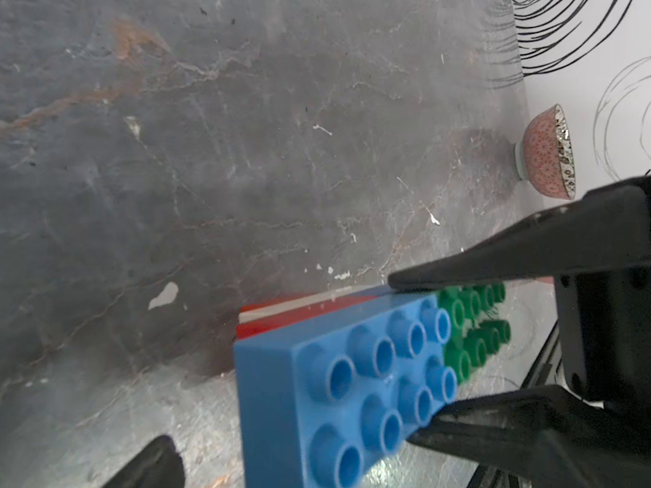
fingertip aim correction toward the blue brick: 0.1 inches left, 0.7 inches up
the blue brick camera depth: 3.5 inches
